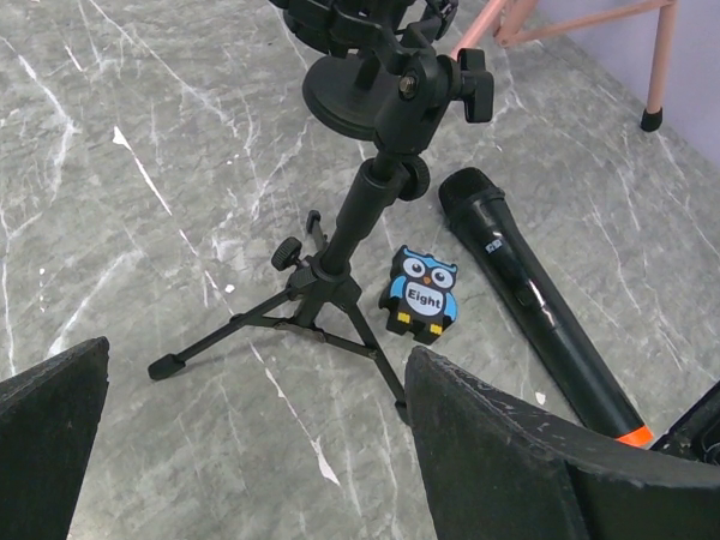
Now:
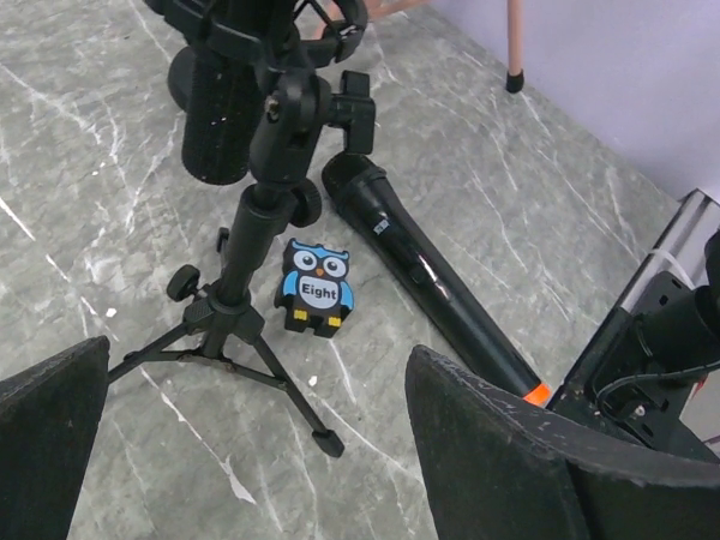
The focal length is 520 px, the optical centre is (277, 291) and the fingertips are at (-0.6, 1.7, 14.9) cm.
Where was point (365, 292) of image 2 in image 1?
[468, 307]
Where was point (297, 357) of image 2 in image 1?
[394, 357]
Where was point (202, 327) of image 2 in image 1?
[303, 293]
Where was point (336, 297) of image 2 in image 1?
[440, 306]
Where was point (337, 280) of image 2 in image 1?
[443, 290]
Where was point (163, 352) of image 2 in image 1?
[265, 317]
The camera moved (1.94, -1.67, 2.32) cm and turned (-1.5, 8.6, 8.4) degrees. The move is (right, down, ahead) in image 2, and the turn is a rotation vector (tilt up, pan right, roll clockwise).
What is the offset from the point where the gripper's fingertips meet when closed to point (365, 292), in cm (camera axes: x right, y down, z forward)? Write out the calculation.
In image 1: (468, 307)
Lens distortion: small
Corrected for the turn = (468, 307) rotated by (1.5, -8.6, -8.4) degrees = (383, 272)
Parallax in y = 272 − 292 = -20 px
Pixels from centre = 272 − 291 = -19 px
Depth = (focal length × move down − pixels from centre × move ahead) / parallax = (520 × (-1.67) − (-19) × 2.32) / (-20) = (-868.4 − (-44.08)) / (-20) = -824.32 / (-20) = 41.2 cm
Right of the camera = (x − centre x) × depth / focal length = (365 − 277) × 41.2 / 520 = 7.0 cm
Down from the camera = (y − centre y) × depth / focal length = (292 − 291) × 41.2 / 520 = 0.1 cm
From the fingertips = (right, down, depth) − fingertips = (7.0, 0.1, 41.2) − (-0.6, 1.7, 14.9) = (7.6, -1.6, 26.3) cm
Would closing now pinch that exact spot? no
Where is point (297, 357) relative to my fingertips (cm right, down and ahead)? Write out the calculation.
In image 1: (394, 357)
Lens distortion: small
Corrected for the turn = (394, 357) rotated by (1.5, -8.6, -8.4) degrees = (321, 330)
Parallax in y = 330 − 357 = -27 px
Pixels from centre = 330 − 291 = 39 px
Depth = (focal length × move down − pixels from centre × move ahead) / parallax = (520 × (-1.67) − 39 × 2.32) / (-27) = (-868.4 − 90.48) / (-27) = -958.88 / (-27) = 35.5 cm
Right of the camera = (x − centre x) × depth / focal length = (297 − 277) × 35.5 / 520 = 1.4 cm
Down from the camera = (y − centre y) × depth / focal length = (357 − 291) × 35.5 / 520 = 4.5 cm
From the fingertips = (right, down, depth) − fingertips = (1.4, 4.5, 35.5) − (-0.6, 1.7, 14.9) = (2.0, 2.8, 20.6) cm
Would closing now pinch that exact spot? no
